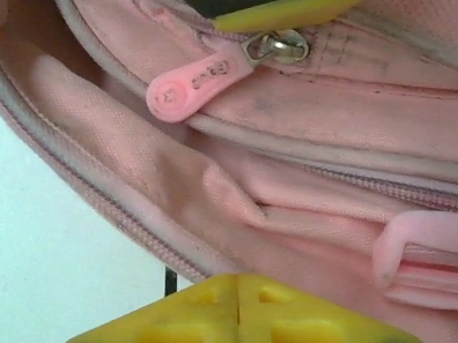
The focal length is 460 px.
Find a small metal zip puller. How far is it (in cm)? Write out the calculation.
Pixel: (179, 91)
Endpoints: (149, 108), (299, 33)
Size in the image = √((299 - 149)² + (108 - 33)²) = 168 px
True size ≈ 4.4 cm
Distance from the camera = focal length · true size / size in the image = 460 · 4.4 / 168 = 12.0 cm
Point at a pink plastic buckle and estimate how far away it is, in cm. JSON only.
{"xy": [455, 261], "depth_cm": 11.1}
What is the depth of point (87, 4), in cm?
12.4
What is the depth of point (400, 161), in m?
0.116
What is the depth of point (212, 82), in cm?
11.8
